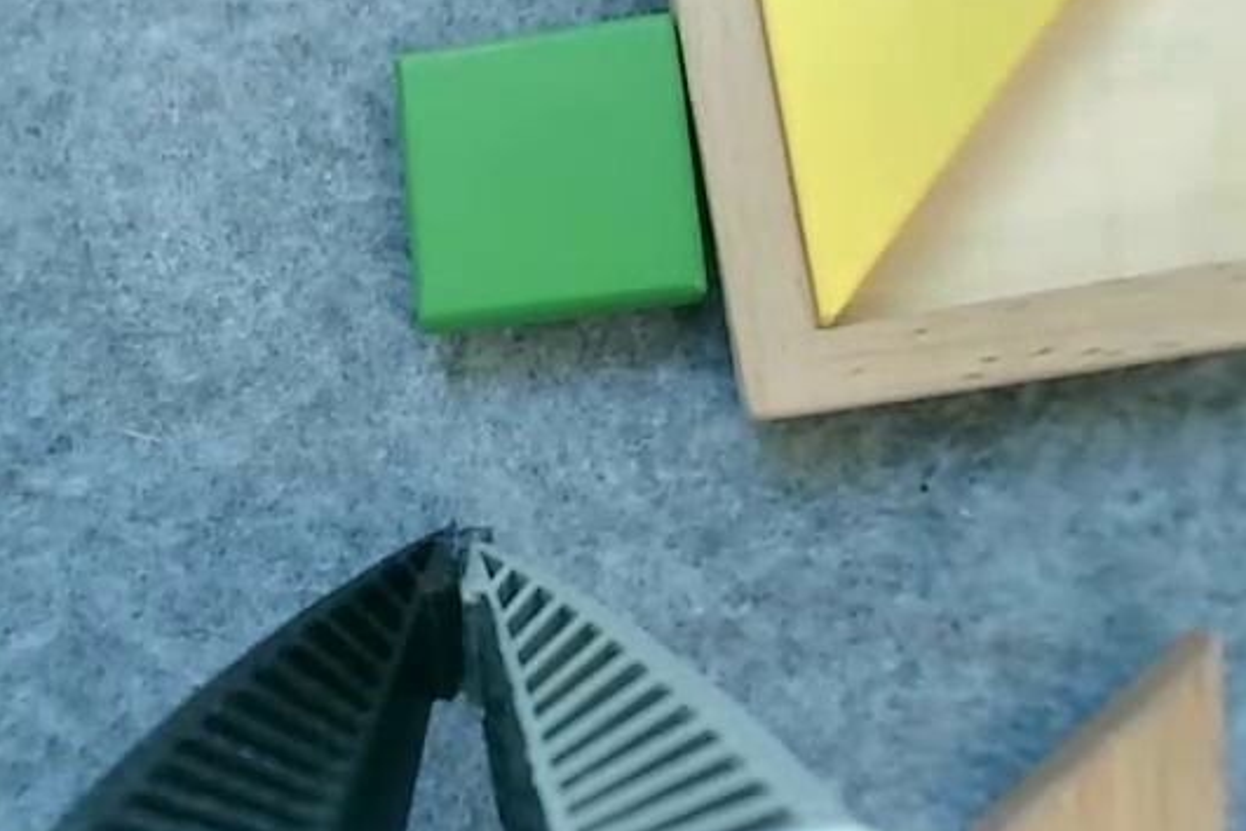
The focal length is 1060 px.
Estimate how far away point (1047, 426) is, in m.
0.123
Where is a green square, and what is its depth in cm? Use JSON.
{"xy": [552, 167], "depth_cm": 12.3}
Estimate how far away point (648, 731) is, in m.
0.090
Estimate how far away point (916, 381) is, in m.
0.117
